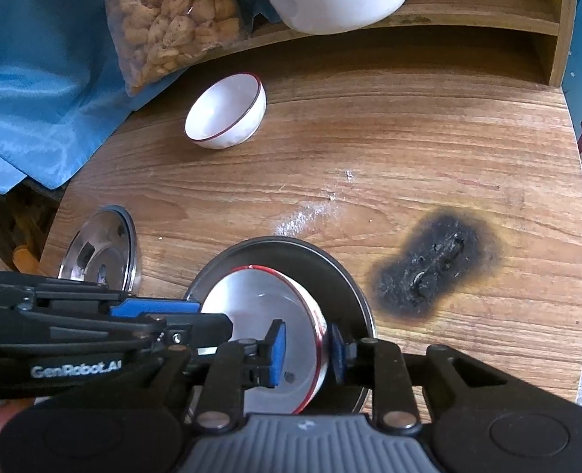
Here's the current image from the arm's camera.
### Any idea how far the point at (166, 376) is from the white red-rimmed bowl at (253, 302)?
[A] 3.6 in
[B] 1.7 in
A

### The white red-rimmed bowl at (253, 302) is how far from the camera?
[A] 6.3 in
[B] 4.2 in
A

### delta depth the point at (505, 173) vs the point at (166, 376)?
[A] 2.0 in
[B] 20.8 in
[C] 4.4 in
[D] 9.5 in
C

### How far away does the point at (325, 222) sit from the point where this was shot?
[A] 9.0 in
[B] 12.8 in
A

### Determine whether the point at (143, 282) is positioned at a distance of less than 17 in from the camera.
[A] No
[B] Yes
B

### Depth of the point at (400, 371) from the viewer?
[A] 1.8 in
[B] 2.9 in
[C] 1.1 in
B

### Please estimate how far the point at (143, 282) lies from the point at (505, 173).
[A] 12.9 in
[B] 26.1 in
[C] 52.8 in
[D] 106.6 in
A

